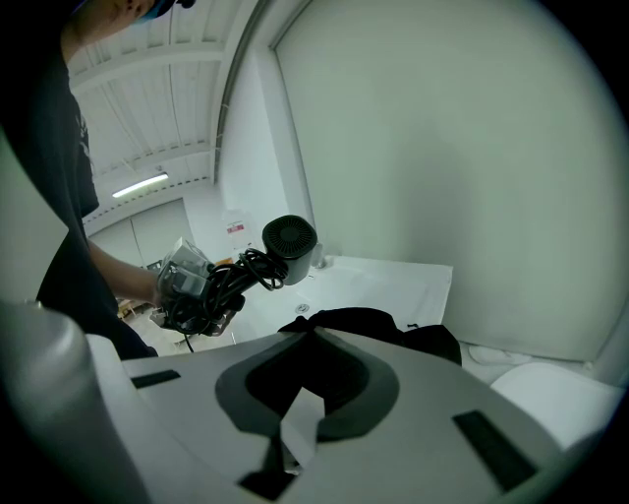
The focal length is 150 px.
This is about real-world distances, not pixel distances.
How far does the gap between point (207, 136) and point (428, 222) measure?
125.50 inches

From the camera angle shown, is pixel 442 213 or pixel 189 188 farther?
pixel 189 188

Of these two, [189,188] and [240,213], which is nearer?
[240,213]

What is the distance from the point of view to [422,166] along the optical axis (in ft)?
1.283

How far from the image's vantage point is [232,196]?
2.046m

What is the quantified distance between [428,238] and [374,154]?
0.381 m

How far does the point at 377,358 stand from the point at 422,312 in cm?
33.6

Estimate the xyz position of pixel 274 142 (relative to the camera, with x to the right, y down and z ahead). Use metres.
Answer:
(-0.233, -0.643, 0.738)

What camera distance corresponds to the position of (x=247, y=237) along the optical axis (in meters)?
1.626

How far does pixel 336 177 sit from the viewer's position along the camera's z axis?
0.683 m

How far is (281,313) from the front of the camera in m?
0.626

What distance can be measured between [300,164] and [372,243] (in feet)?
2.094

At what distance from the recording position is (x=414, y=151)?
1.274 ft

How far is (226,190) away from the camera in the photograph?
235.7cm

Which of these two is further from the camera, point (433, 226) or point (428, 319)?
point (433, 226)

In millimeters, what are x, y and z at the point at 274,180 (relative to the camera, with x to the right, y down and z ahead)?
(-249, -445, 858)

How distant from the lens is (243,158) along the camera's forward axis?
4.001ft

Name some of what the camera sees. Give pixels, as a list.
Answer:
- black fabric (382, 330)
